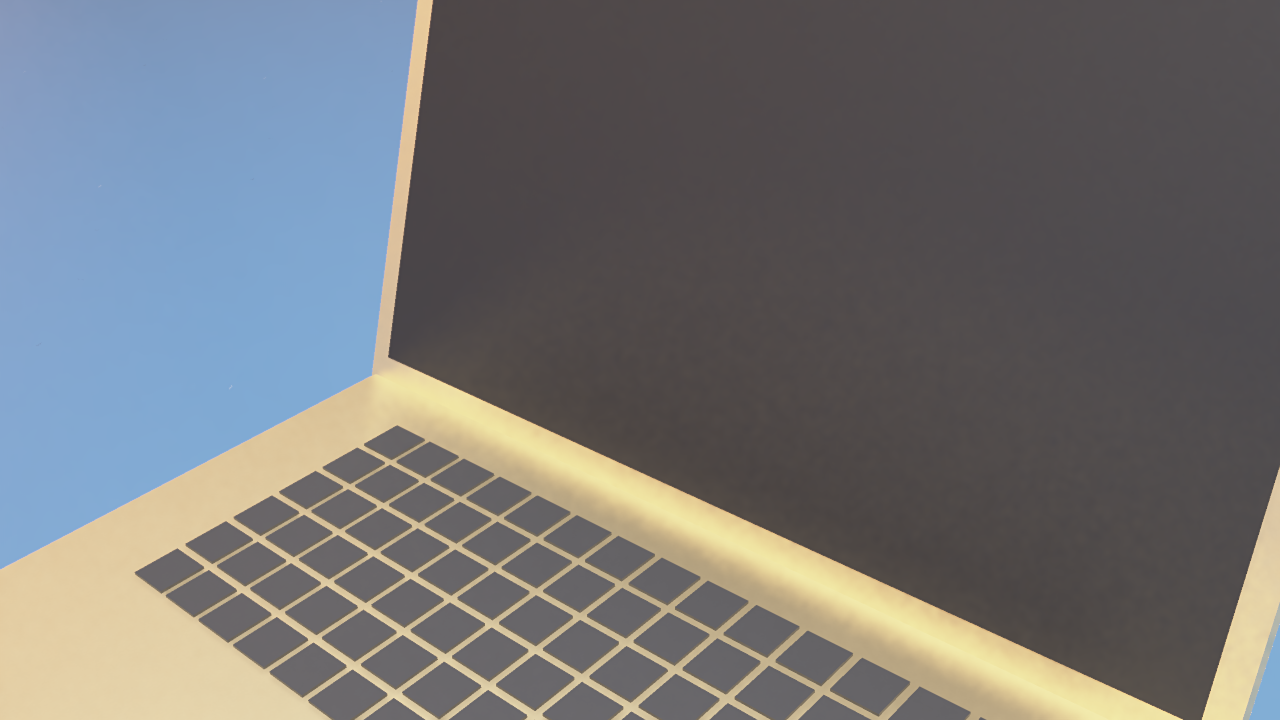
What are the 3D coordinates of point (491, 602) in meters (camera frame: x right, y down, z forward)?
(-0.046, 0.075, 0.418)

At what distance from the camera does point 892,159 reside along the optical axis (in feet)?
1.27

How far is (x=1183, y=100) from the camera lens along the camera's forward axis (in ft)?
1.10

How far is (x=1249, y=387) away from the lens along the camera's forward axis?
0.33 metres

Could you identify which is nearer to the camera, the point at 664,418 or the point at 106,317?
the point at 664,418

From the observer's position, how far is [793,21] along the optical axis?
40.6 cm

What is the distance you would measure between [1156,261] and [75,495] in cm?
38.8

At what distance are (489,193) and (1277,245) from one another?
273 mm

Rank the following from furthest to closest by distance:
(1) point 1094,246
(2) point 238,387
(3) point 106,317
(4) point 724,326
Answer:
(3) point 106,317 > (2) point 238,387 > (4) point 724,326 > (1) point 1094,246

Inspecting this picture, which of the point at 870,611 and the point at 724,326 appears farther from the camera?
the point at 724,326

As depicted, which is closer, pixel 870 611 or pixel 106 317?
pixel 870 611

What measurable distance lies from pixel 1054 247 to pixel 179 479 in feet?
1.04

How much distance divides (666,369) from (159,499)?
18.8 centimetres

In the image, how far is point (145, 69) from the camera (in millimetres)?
987

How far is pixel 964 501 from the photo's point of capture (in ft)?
1.26

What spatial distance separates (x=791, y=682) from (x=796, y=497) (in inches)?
2.49

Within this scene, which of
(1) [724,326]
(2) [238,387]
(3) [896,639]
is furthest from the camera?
(2) [238,387]

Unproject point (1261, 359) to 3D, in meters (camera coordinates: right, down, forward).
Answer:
(0.151, 0.000, 0.329)

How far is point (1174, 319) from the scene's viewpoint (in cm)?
34.1

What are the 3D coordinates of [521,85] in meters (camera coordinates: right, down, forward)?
(-0.042, -0.098, 0.482)

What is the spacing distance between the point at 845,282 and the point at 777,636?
10.7 centimetres

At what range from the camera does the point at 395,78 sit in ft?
3.06

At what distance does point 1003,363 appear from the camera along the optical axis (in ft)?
1.22
